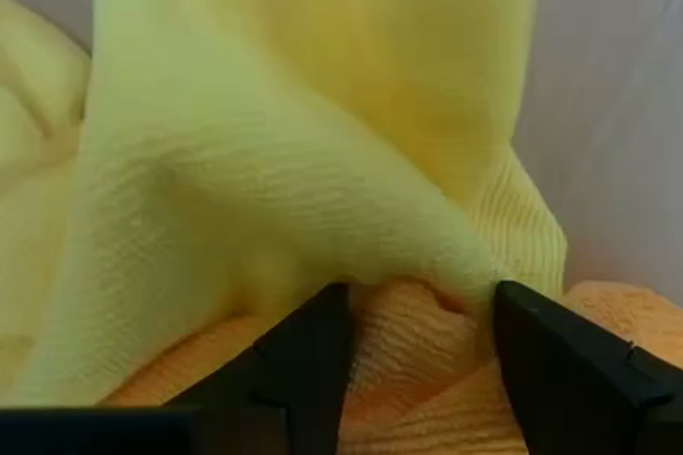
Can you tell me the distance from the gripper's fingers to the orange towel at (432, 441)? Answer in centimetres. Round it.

The orange towel at (432, 441) lies roughly 3 centimetres from the fingertips.

